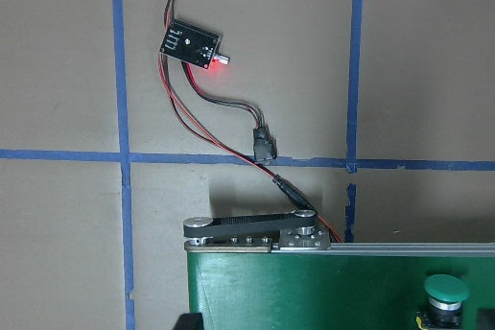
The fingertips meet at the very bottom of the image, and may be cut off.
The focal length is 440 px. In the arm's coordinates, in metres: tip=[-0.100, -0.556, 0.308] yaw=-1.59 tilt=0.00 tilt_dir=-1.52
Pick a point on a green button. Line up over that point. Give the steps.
Green button: pixel (445, 288)
Spot straight below the gripper: (314, 181)
Error right in the image ≈ 0.117 m
Error up in the image ≈ -0.090 m
Image right, in the arm's axes = (cos(yaw), sin(yaw)) = (cos(-1.59), sin(-1.59)) = (-0.019, -1.000)
Image up, in the arm's axes = (-sin(yaw), cos(yaw)) = (1.000, -0.019)
Move = error right × image right + error up × image up = 0.117 × (-0.019, -1.000) + (-0.090) × (1.000, -0.019) = (-0.092, -0.115) m
New position = tip + move = (-0.100, -0.556) + (-0.092, -0.115) = (-0.192, -0.671) m
Length of the move = √((-0.092)² + (-0.115)²) = 0.147 m
Lined up before the move (within 0.02 m)? 0.147 ≥ 0.02, so no
